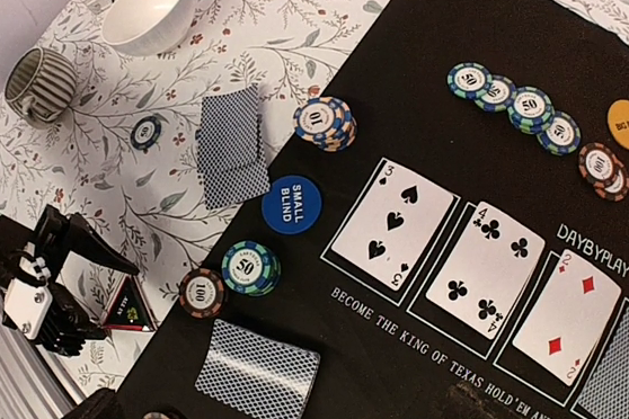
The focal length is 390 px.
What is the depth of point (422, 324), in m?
0.255
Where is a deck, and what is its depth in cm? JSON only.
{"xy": [258, 373], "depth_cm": 27.1}
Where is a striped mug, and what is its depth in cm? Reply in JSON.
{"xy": [38, 82], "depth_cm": 39.2}
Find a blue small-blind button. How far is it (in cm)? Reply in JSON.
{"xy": [292, 203], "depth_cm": 30.7}
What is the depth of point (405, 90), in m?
0.308
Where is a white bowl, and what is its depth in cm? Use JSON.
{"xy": [147, 9], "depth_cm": 41.1}
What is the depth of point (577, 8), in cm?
27.7
